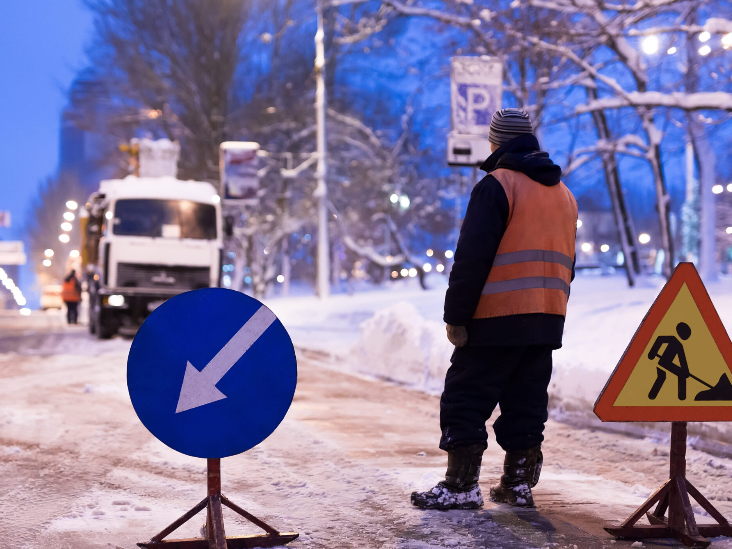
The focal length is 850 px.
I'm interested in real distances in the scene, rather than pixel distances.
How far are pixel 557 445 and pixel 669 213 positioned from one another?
16.9m

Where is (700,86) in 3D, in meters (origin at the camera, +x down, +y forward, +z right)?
(-4.64, 21.26, 8.24)

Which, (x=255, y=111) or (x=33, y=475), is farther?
(x=255, y=111)

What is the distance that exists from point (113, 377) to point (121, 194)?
775 centimetres

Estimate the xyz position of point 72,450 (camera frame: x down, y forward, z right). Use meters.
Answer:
(1.20, 5.78, -2.00)

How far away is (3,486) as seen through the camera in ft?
15.3

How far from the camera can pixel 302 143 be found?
121 ft

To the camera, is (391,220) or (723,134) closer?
(723,134)

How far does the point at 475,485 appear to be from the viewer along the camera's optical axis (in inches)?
170

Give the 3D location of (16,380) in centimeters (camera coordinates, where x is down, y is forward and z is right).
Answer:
(124, 992, -411)

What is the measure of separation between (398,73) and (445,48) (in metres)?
16.8

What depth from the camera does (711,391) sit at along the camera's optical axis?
13.0 ft

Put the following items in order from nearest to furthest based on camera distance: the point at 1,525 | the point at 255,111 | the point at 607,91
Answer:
the point at 1,525
the point at 607,91
the point at 255,111

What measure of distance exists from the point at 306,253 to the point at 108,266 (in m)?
53.0

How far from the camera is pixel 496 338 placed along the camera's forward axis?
13.8ft

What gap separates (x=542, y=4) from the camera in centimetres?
1514

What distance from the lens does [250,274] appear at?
4232 centimetres

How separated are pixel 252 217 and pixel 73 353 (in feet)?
80.8

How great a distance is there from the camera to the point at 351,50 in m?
30.7

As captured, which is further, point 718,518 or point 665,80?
point 665,80

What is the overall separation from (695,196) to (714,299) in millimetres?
55879

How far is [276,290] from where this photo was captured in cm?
7268

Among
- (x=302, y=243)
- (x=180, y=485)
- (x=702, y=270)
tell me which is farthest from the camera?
(x=302, y=243)
